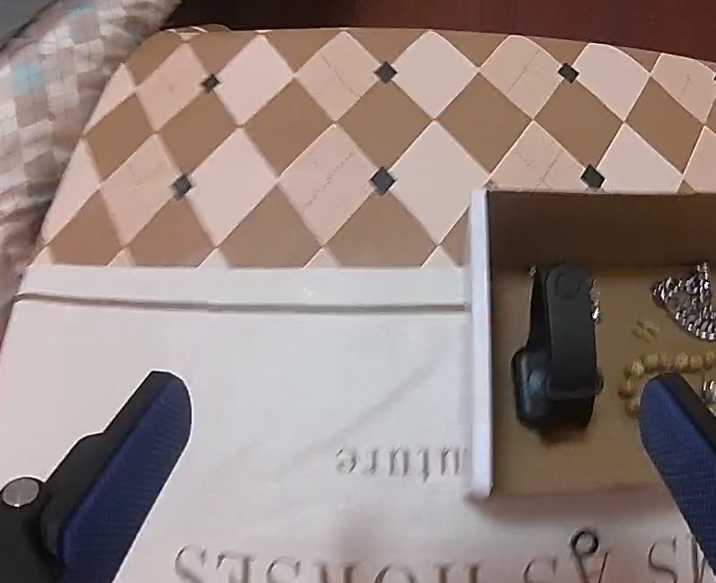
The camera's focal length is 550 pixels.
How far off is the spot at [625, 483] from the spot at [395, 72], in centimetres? distance from the spot at [395, 72] to the spot at [625, 483] is roughly 28 centimetres
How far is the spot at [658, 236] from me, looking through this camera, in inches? The distance between the lens and the spot at [658, 236] is 9 inches.
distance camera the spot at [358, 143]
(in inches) The estimated depth of the spot at [358, 143] from the camera is 12 inches.
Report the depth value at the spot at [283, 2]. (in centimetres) From where the picture was taken, the spot at [283, 2] is about 104 centimetres away.
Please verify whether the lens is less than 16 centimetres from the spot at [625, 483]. no
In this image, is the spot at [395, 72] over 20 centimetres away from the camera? yes
